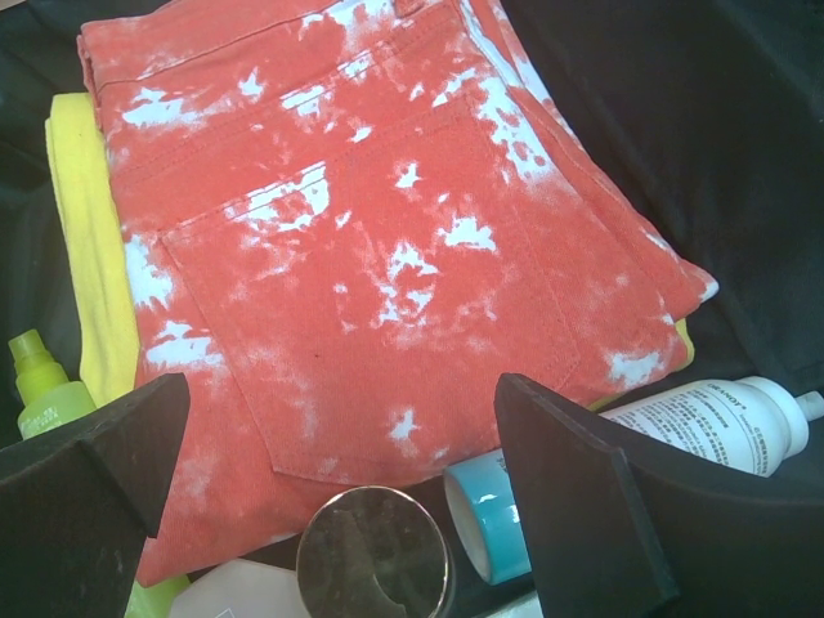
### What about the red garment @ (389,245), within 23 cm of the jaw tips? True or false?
True.

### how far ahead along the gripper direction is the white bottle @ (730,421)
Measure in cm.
1.8 cm.

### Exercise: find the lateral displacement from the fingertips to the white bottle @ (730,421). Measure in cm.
Right by 14.5 cm.

